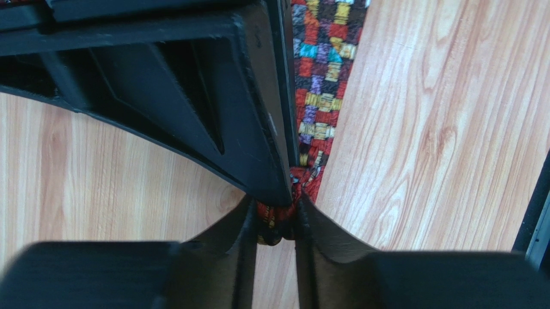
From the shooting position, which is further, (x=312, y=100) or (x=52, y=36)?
(x=312, y=100)

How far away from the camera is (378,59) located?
5.66 inches

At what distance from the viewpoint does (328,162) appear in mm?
153

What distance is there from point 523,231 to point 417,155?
7.9 centimetres

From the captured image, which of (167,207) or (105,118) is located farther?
(167,207)

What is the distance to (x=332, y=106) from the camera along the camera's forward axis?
0.143m

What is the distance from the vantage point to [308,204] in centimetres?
11.5

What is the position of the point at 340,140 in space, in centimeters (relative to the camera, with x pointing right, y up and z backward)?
(3.3, 0.9, -15.1)

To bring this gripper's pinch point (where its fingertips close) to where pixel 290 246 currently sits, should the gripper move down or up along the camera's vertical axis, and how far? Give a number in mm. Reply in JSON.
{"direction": "down", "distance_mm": 33}

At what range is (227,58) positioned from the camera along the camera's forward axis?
74 millimetres

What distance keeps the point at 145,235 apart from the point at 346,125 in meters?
0.131

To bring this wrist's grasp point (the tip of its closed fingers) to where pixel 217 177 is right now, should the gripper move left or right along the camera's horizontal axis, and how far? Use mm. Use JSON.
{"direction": "left", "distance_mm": 33}

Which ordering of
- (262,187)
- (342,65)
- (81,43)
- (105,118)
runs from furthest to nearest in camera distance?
(342,65)
(262,187)
(105,118)
(81,43)

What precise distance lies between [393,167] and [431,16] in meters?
0.080

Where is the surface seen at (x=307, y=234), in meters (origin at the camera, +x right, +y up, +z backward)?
(0.009, -0.025, -0.089)

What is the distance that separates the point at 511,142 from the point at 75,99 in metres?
0.200

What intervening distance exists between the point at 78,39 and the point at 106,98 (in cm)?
2.8

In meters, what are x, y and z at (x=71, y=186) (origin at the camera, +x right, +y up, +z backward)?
(-0.118, -0.016, -0.157)

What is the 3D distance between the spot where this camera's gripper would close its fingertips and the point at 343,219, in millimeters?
43

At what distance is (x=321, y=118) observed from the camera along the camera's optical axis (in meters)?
0.144

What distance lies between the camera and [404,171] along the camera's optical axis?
0.504 ft

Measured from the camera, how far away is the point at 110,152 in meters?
0.153

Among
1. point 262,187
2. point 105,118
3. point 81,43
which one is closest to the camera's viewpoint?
point 81,43

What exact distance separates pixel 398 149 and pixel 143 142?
0.457ft

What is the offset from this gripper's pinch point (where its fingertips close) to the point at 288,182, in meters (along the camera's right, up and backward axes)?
(0.005, 0.009, 0.040)

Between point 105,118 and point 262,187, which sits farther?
point 262,187

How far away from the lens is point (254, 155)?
0.098m
